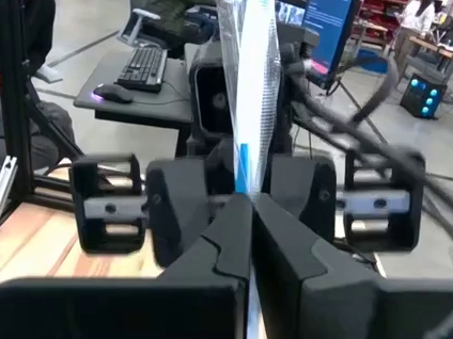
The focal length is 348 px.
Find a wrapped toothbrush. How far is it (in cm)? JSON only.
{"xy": [248, 51], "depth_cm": 11.6}
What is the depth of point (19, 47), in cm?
55.3
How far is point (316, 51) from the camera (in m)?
0.91
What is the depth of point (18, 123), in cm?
61.4
